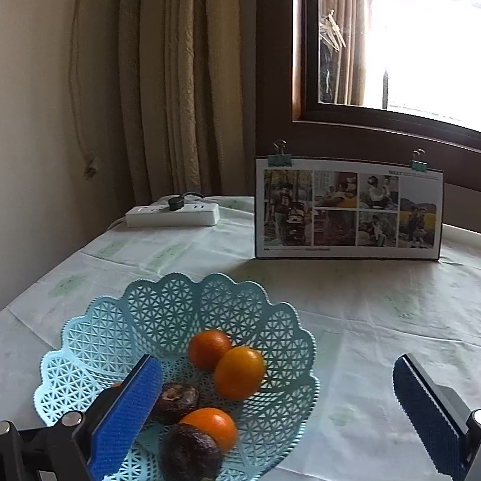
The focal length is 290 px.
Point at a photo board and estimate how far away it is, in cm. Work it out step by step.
Pixel: (349, 211)
Edges: (348, 257), (349, 161)
Apparent size = sqrt((349 - 348)^2 + (257 - 161)^2) = 96 px
Real size: about 13.8 cm
Depth = focal length * real size / apparent size = 290 * 13.8 / 96 = 41.7 cm
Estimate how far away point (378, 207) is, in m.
0.39
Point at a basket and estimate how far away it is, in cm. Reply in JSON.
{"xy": [147, 316], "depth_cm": 26.1}
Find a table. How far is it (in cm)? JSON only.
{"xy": [442, 325], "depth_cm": 29.0}
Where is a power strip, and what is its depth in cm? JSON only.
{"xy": [172, 214], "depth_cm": 50.1}
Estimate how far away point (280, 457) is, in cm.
12.9
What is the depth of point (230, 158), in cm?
76.9
